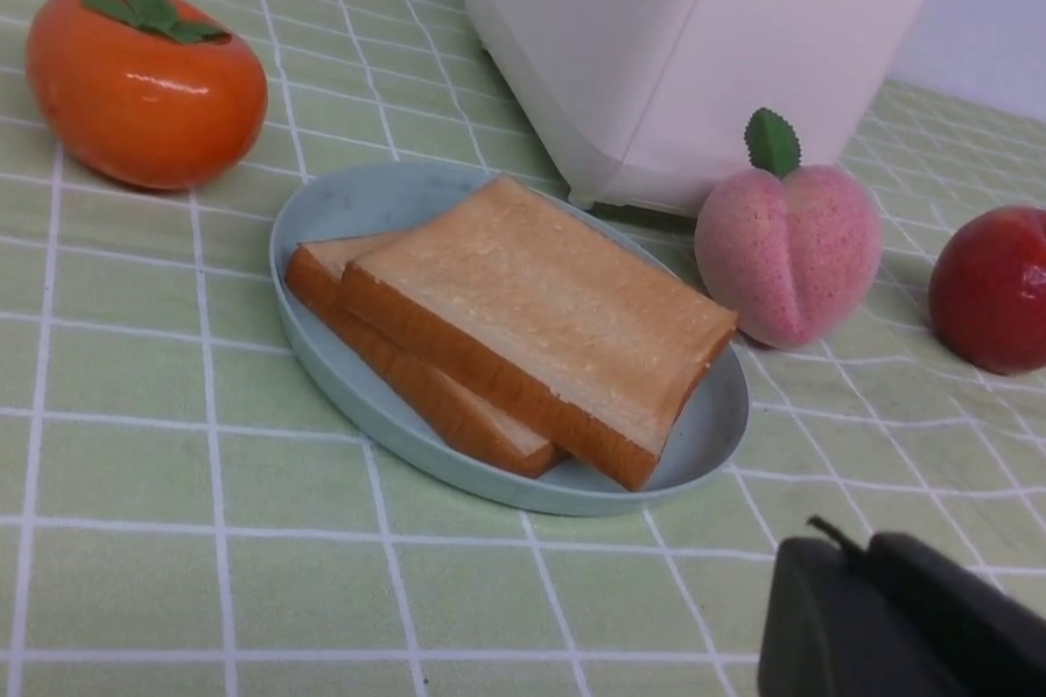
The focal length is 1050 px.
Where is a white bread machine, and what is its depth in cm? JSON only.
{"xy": [666, 21], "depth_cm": 44.1}
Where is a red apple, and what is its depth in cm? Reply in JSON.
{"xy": [1024, 275], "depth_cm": 49.7}
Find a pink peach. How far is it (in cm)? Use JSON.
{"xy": [786, 231], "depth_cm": 43.9}
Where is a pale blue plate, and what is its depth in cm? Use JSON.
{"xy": [381, 196], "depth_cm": 43.3}
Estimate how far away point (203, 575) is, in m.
0.268
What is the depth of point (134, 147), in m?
0.369
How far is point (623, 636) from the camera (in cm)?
30.7
